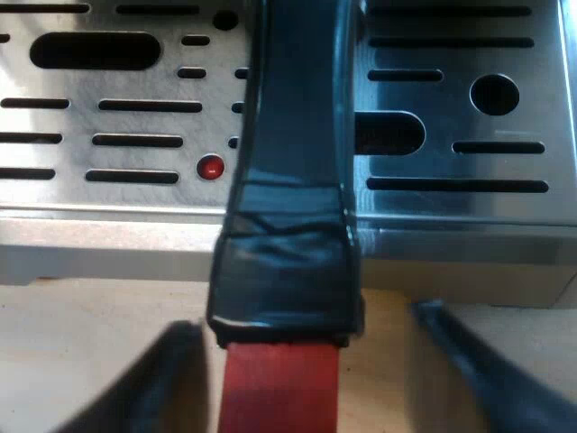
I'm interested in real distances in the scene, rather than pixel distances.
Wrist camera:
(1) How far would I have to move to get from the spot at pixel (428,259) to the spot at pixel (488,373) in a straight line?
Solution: It's about 12 centimetres.
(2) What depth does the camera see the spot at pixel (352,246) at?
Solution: That's 9 centimetres.
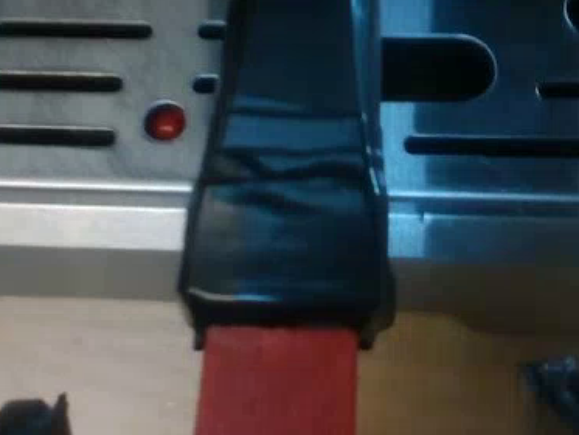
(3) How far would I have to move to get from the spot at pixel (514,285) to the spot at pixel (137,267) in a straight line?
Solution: It's about 10 centimetres.
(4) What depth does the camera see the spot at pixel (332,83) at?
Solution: That's 12 centimetres.
